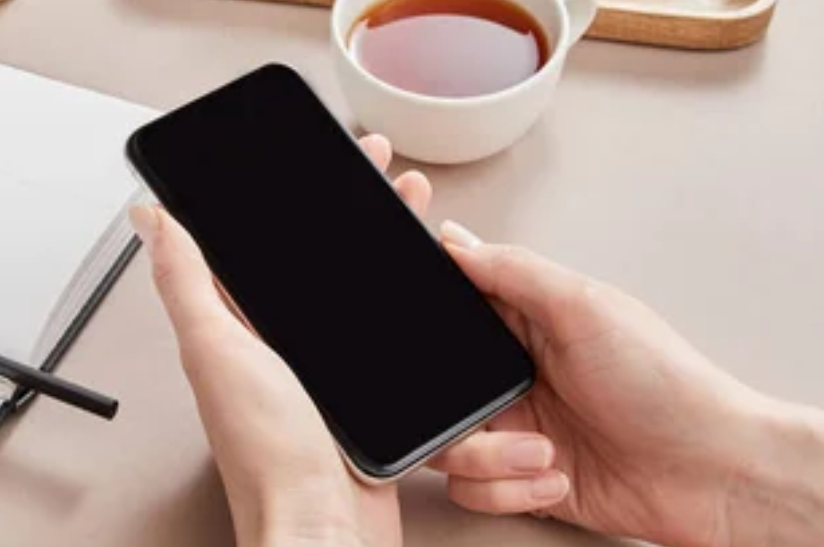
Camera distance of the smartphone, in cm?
62.5
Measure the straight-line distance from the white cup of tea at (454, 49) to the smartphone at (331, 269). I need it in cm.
13.6
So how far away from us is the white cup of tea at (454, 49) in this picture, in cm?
71.9
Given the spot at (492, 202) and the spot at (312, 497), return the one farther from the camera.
spot at (492, 202)
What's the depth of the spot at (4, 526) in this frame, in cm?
62.0
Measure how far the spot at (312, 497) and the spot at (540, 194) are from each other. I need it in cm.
18.5
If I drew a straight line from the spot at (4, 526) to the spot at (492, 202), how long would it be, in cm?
22.3
